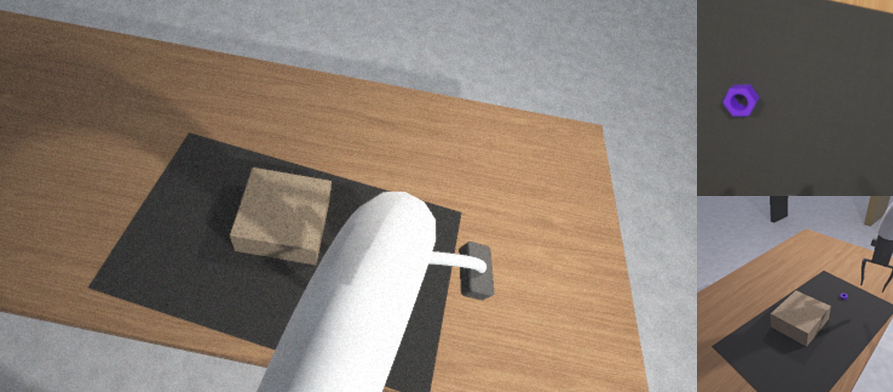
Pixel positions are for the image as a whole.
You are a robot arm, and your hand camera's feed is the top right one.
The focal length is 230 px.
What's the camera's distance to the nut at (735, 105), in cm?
22 cm.

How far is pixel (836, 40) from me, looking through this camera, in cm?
20 cm.

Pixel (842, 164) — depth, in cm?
24 cm.

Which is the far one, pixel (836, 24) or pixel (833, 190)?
Pixel (833, 190).

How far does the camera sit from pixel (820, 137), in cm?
23 cm.

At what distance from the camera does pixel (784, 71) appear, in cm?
21 cm.

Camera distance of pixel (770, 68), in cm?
21 cm.

